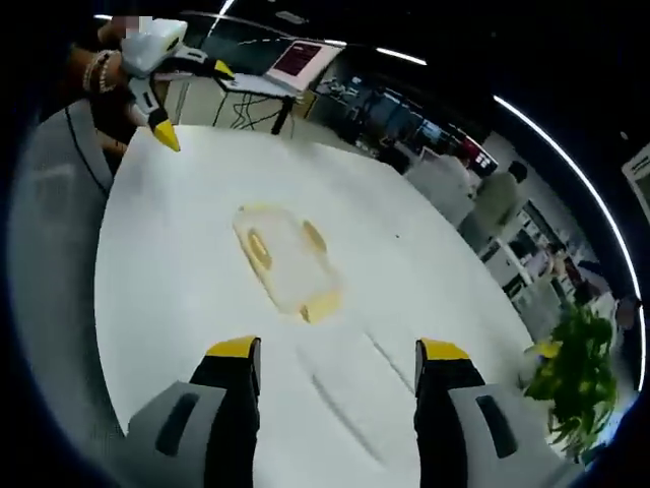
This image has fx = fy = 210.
The point at (216,238) — depth?
258 millimetres.

How far is the point at (382,368) from where the picture was taken?
244 millimetres.

Tell me the distance between the point at (382,368) and the point at (395,293).
151 millimetres.

What depth does the camera see the point at (395,293) at?
366 millimetres.

How long would a straight line from the point at (205,196) to the point at (452,361) be?
366 millimetres.

Compare the depth of the point at (327,416) and the point at (205,196); which is closer to the camera?
The point at (327,416).

Is the separation between the point at (282,163) and the camera under 1000 millimetres?
Yes.

